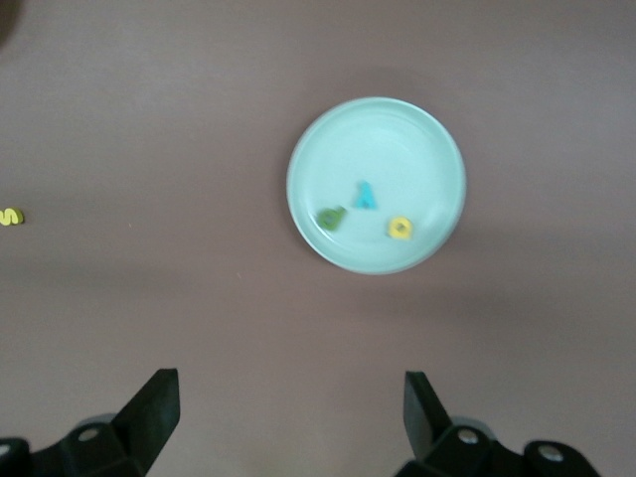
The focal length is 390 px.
Measured across, the mint green plate near x=383, y=143 comes to 20 centimetres.
The camera is separated from the mint green plate near x=383, y=143 by 44 centimetres.
